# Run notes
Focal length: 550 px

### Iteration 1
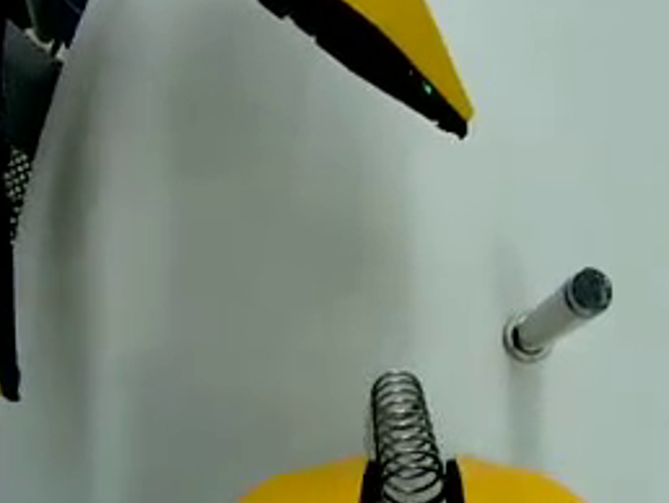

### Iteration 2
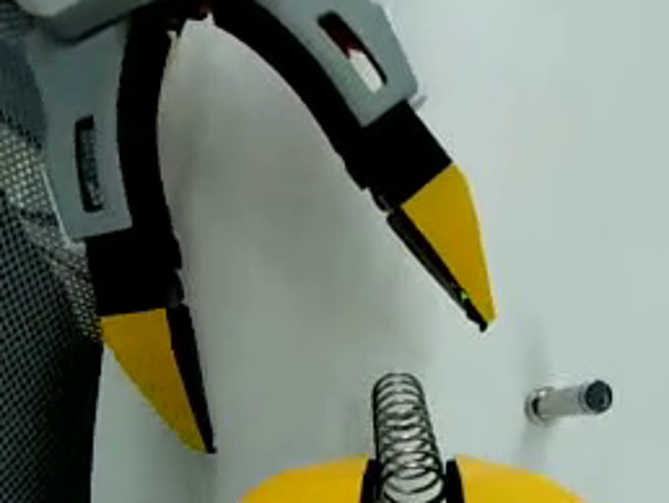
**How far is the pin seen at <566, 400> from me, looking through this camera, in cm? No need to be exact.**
The distance between the camera and the pin seen at <566, 400> comes out to 18 cm.

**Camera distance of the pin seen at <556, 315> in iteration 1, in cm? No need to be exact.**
The image puts the pin seen at <556, 315> in iteration 1 at a depth of 12 cm.

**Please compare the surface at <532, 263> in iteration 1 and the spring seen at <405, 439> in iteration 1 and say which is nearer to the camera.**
Of the surface at <532, 263> in iteration 1 and the spring seen at <405, 439> in iteration 1, the camera is closer to the spring seen at <405, 439> in iteration 1.

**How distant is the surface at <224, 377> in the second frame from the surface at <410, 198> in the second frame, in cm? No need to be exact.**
The direct distance between the surface at <410, 198> in the second frame and the surface at <224, 377> in the second frame works out to 13 cm.

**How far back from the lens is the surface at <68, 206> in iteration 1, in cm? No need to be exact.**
From where the picture was taken, the surface at <68, 206> in iteration 1 is about 20 cm away.

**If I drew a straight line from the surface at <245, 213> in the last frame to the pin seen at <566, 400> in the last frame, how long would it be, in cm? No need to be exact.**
As the crow flies, the surface at <245, 213> in the last frame to the pin seen at <566, 400> in the last frame is 16 cm.

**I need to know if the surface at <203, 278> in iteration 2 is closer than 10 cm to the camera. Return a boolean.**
false

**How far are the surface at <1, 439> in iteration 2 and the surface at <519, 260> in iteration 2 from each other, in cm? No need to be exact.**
Straight-line distance, the surface at <1, 439> in iteration 2 to the surface at <519, 260> in iteration 2: 25 cm.

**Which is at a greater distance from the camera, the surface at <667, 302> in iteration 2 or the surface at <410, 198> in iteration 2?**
From the camera's viewpoint, the farther of the surface at <667, 302> in iteration 2 and the surface at <410, 198> in iteration 2 is the surface at <667, 302> in iteration 2.

